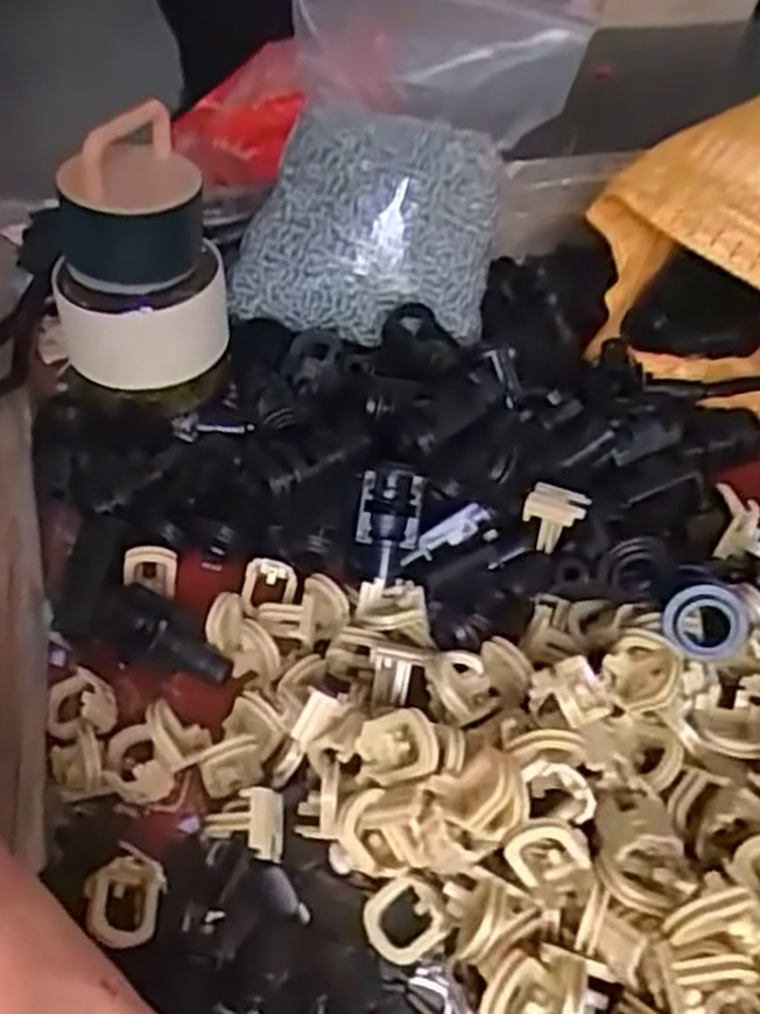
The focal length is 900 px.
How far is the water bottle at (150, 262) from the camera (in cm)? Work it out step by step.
Endpoints: (113, 118), (170, 389)
Physical span ≈ 12.6 cm
Span in the image = √((170 − 113)² + (389 − 118)²) = 277 px
Distance = focal length × physical span ÷ span in the image = 900 × 12.6 ÷ 277 = 40.9 cm
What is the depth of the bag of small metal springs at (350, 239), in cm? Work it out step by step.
Endpoints: (245, 230), (488, 269)
Physical span ≈ 12.6 cm
Span in the image = √((488 − 245)² + (269 − 230)²) = 246 px
Distance = focal length × physical span ÷ span in the image = 900 × 12.6 ÷ 246 = 46.1 cm
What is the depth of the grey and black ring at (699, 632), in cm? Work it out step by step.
Endpoints: (660, 621), (751, 621)
Physical span ≈ 3.1 cm
Span in the image = 751 − 660 = 91 px
Distance = focal length × physical span ÷ span in the image = 900 × 3.1 ÷ 91 = 30.7 cm
